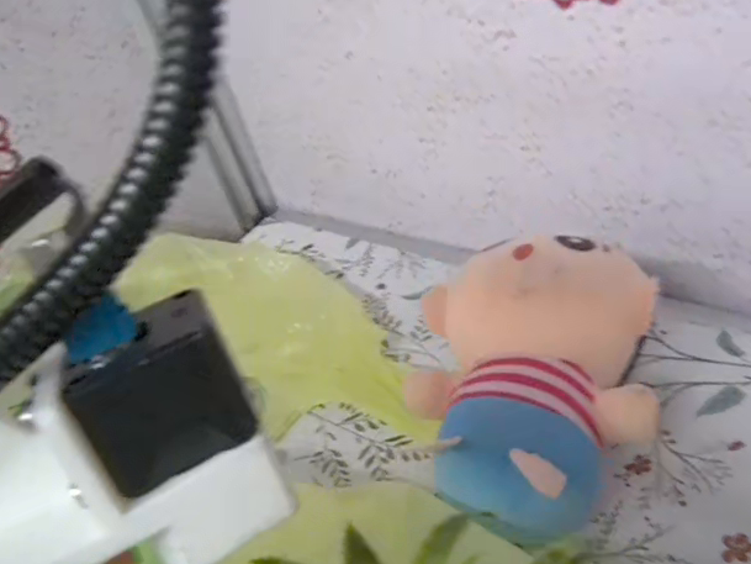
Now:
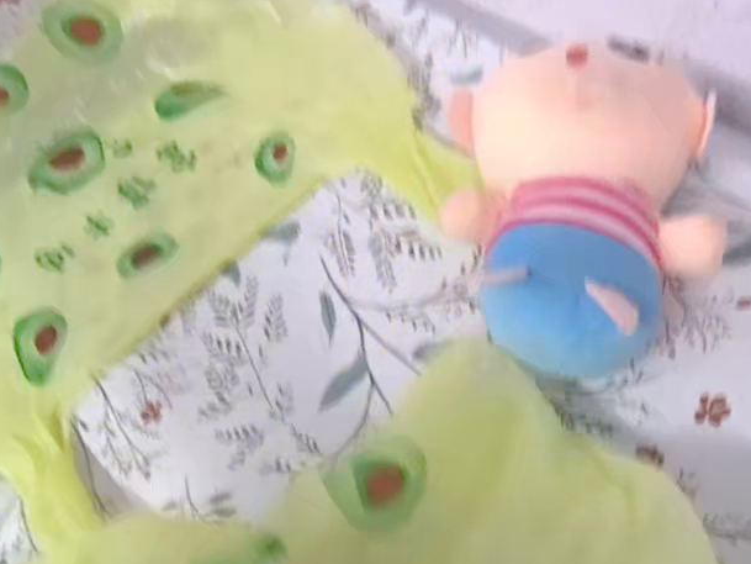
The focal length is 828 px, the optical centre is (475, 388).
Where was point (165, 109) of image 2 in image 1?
hidden
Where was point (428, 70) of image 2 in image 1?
[382, 294]
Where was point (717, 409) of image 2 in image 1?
[741, 546]
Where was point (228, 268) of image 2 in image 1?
hidden
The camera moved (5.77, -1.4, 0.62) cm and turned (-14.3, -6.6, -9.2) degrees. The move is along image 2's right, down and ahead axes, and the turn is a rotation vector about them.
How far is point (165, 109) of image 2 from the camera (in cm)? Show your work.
In image 1: hidden, so can't triangulate
Depth ≈ 62.7 cm
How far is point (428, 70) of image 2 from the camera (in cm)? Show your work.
In image 1: (382, 294)
Lens distortion: small, but non-square pixels can throw off triangulation
Depth ≈ 59.5 cm
